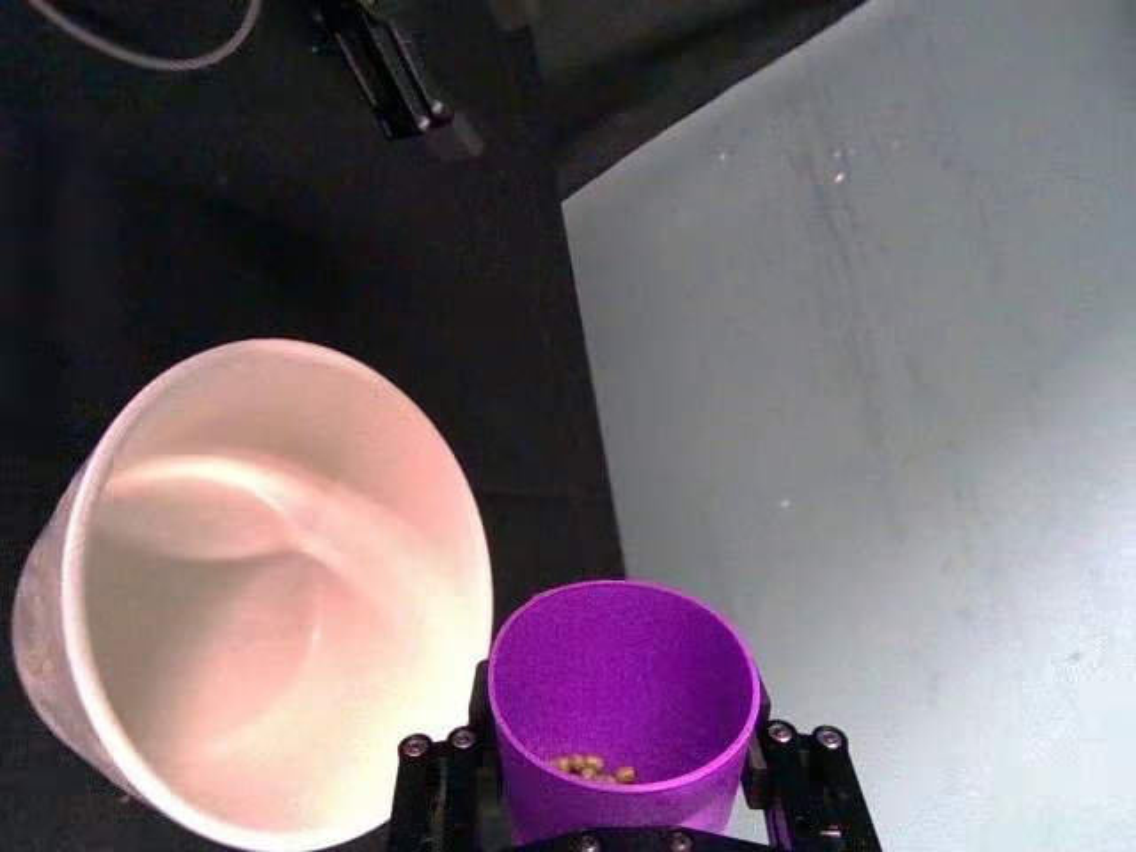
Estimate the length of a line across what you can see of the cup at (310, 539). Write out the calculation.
Actual span ≈ 13.2 cm
Edges: (135, 795), (407, 398)
Span in pixels = sqrt((407 - 135)^2 + (795 - 398)^2) = 481 px
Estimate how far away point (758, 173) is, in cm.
77.9
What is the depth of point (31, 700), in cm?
19.0
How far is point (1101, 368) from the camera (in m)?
0.59
